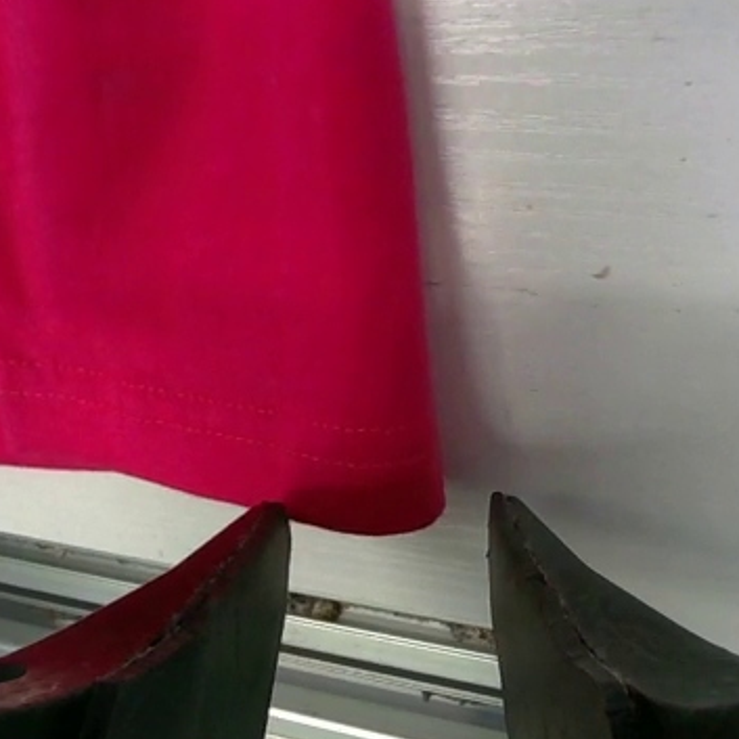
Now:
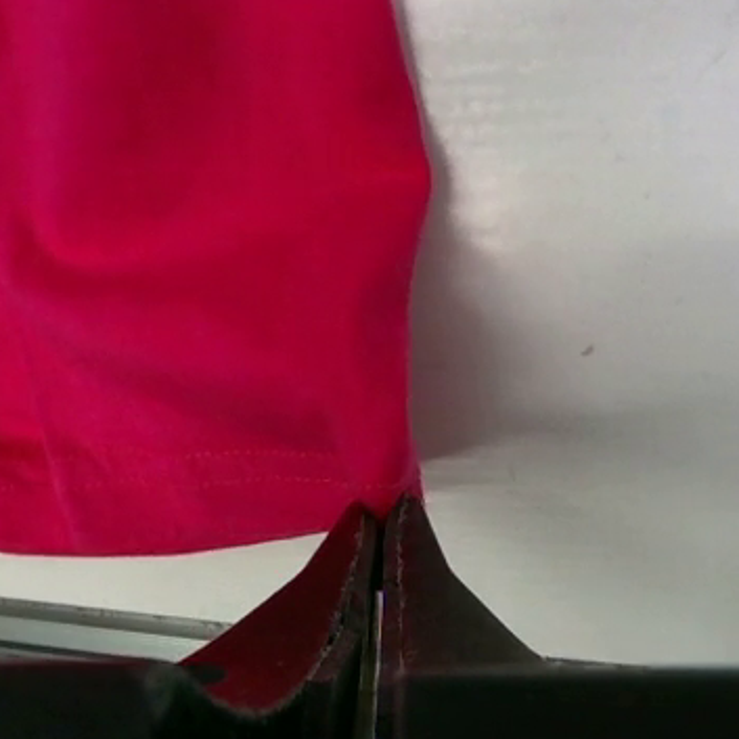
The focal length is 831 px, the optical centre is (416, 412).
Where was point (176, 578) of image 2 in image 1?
[135, 515]
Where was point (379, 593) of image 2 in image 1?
on the gripper
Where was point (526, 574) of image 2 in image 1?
hidden
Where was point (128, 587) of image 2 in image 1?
[85, 521]
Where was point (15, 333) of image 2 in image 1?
out of view
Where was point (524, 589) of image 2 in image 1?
hidden
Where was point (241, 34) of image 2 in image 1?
out of view
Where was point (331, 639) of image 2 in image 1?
on the gripper
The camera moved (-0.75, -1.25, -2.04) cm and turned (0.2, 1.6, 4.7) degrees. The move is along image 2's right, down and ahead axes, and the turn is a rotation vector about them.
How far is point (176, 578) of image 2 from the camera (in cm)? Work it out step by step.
In image 1: (135, 515)
Lens distortion: small
With the camera's turn undone = (135, 515) rotated by (-0.2, -1.6, -4.7) degrees = (118, 543)
Disparity in x = 118 − 176 = -58 px
Pixels from centre = 118 − 416 = -298 px
Depth = (focal length × move right − pixels from centre × move ahead) ÷ disparity = (831 × (-0.75) − (-298) × (-2.04)) ÷ (-58) = (-623.25 − 607.92) ÷ (-58) = -1231.17 ÷ (-58) = 21.2 cm
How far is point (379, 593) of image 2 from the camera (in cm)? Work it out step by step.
In image 1: it moves with the camera, so can't triangulate
Depth by eye ≈ 10.5 cm
